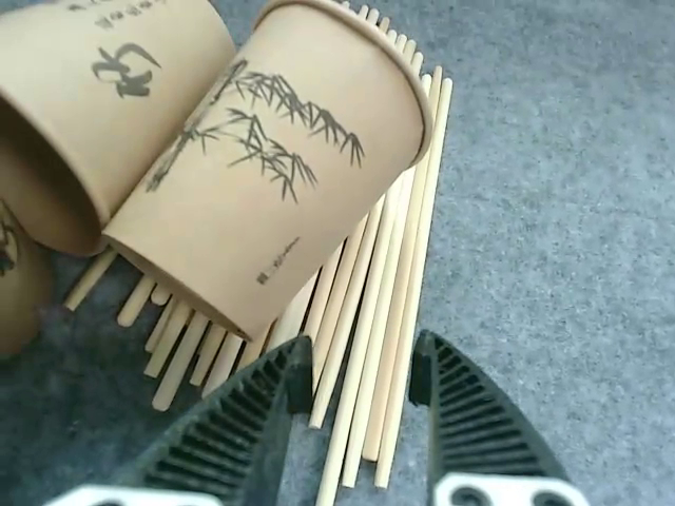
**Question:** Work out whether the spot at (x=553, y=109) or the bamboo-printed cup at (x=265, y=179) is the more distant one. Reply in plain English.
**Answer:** It would be the spot at (x=553, y=109).

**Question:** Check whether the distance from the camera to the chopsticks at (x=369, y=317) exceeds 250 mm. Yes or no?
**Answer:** No.

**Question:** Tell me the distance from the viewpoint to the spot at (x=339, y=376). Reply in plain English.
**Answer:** Somewhere near 166 mm.

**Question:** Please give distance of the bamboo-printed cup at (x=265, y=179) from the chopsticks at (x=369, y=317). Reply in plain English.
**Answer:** 72 mm or so.

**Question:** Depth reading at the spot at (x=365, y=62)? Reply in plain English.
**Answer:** Approximately 132 mm.

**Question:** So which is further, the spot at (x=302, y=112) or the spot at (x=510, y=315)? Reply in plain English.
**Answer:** The spot at (x=510, y=315) is more distant.

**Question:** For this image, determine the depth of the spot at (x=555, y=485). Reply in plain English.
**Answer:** 76 mm.

